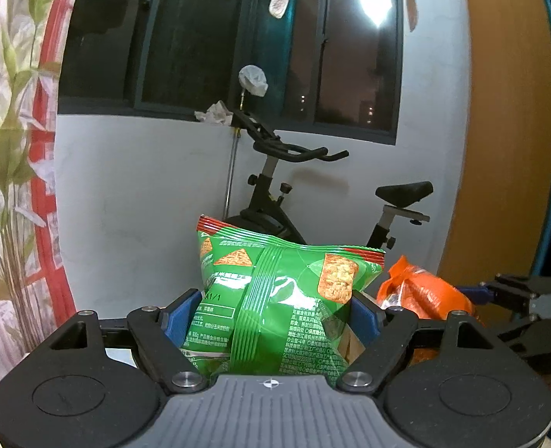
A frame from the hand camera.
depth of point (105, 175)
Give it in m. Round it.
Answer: 0.94
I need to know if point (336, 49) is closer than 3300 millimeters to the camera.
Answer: yes
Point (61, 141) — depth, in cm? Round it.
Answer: 73
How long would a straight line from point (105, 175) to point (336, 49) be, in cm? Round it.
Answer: 134
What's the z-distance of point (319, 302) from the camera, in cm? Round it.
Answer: 12
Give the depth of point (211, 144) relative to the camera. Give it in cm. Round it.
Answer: 147
